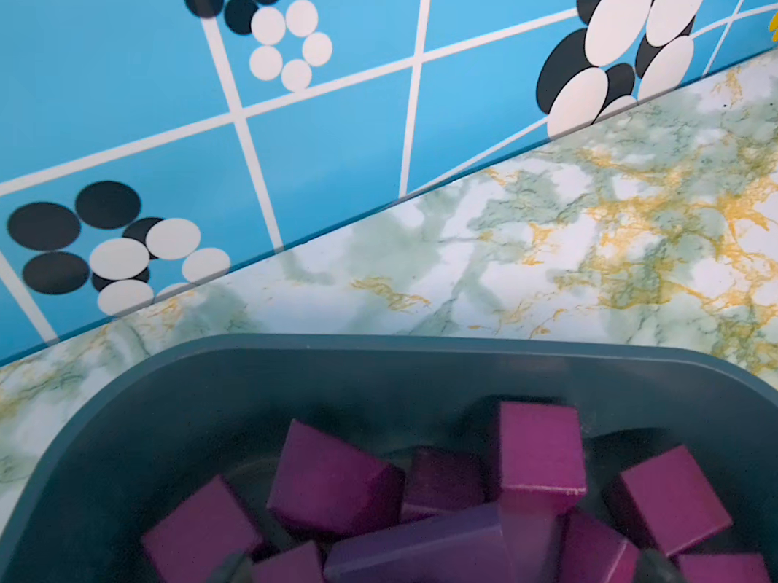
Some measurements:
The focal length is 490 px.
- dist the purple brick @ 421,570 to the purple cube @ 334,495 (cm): 3.8
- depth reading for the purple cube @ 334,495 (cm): 17.1
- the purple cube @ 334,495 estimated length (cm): 4.8
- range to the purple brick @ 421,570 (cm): 15.6
